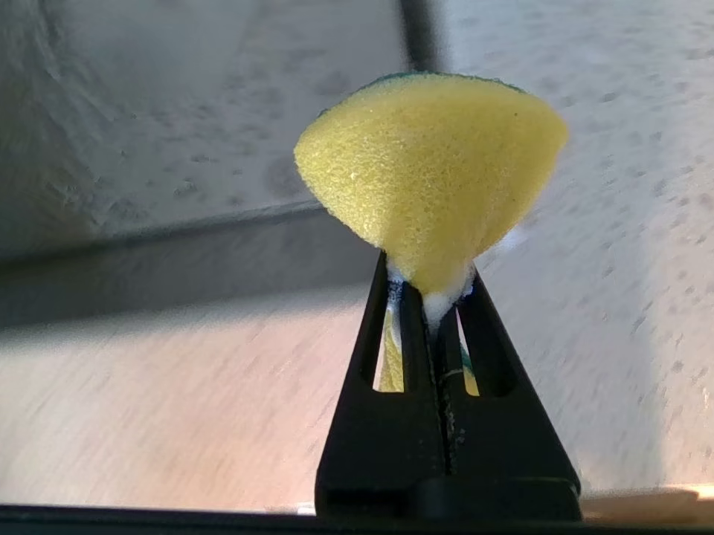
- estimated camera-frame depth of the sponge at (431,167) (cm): 9.4
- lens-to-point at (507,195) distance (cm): 9.8
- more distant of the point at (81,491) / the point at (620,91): point at (81,491)
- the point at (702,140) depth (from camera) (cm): 15.9
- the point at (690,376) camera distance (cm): 18.3
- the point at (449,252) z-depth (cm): 10.1
